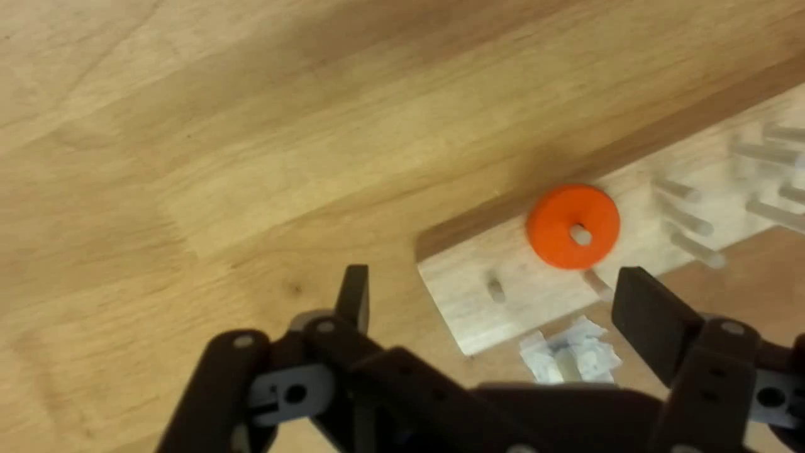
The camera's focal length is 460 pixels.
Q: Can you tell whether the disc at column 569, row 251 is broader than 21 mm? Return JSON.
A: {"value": true}
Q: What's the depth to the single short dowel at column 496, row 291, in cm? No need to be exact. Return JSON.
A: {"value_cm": 21}
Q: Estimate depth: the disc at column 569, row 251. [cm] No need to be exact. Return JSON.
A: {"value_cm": 19}
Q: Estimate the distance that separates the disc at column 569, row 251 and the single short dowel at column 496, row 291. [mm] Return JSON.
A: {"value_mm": 37}
